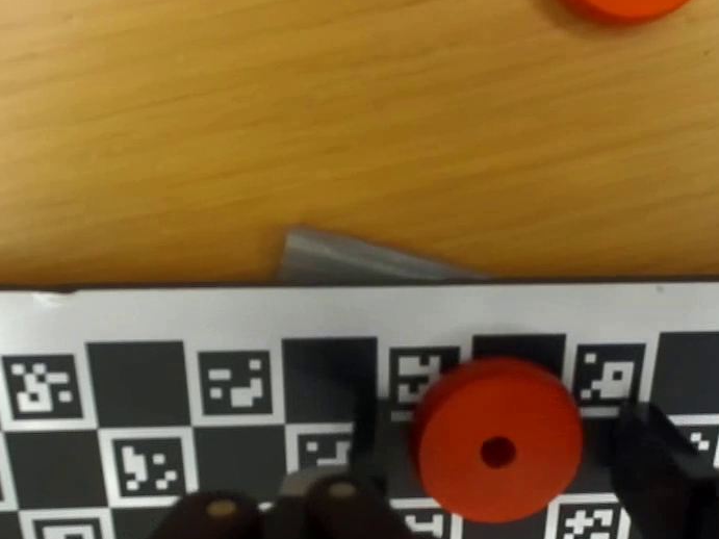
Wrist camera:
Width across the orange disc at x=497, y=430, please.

about 3.5 centimetres

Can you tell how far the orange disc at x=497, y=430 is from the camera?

about 15.6 centimetres

